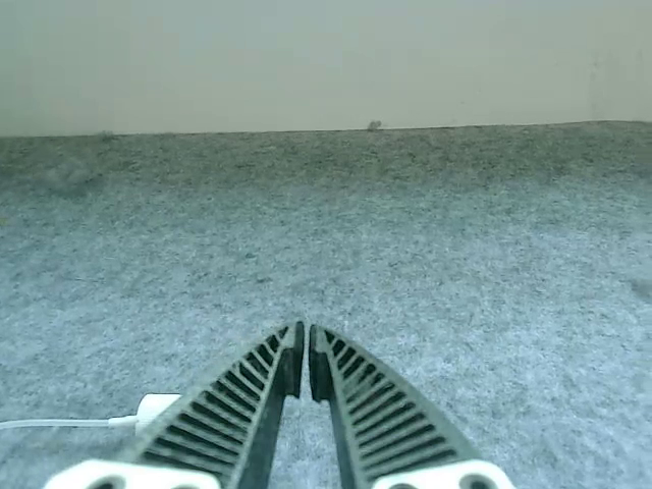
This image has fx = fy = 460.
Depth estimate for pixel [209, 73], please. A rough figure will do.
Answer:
420 mm.
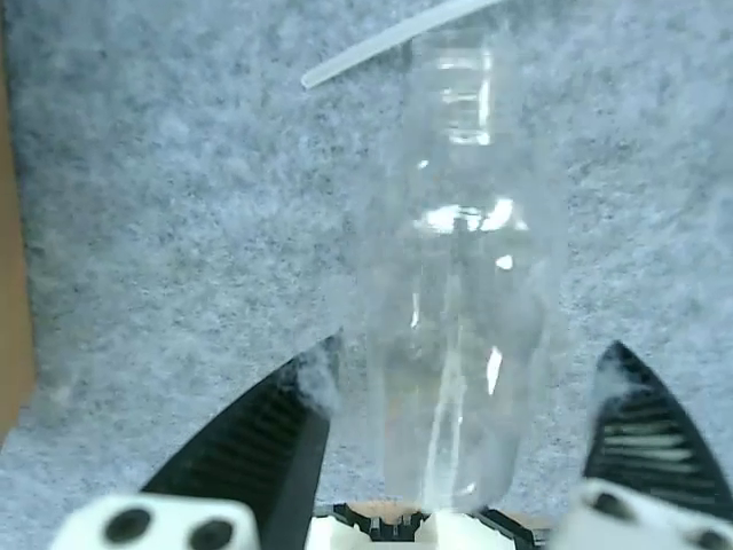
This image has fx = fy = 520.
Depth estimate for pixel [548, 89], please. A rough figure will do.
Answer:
103 mm.
